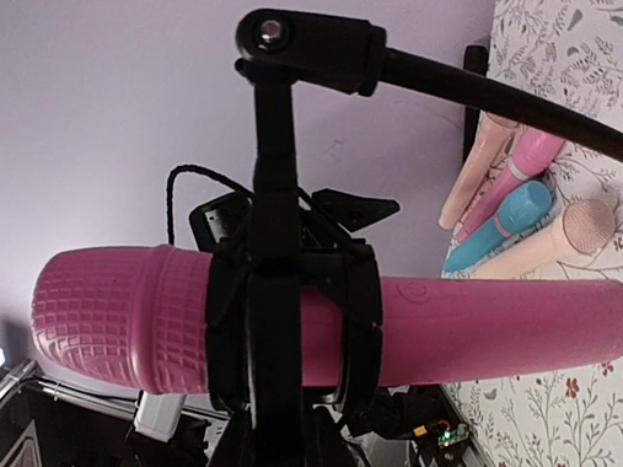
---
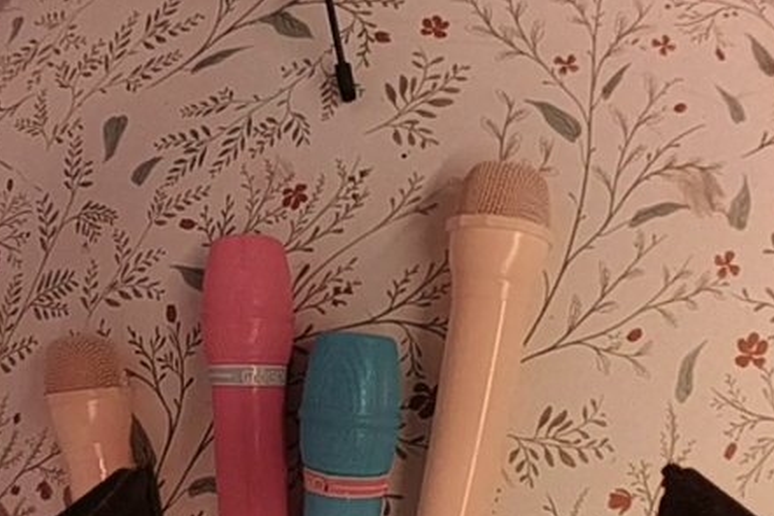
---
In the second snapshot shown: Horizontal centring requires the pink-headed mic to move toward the right.
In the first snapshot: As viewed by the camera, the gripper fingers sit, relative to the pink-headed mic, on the left.
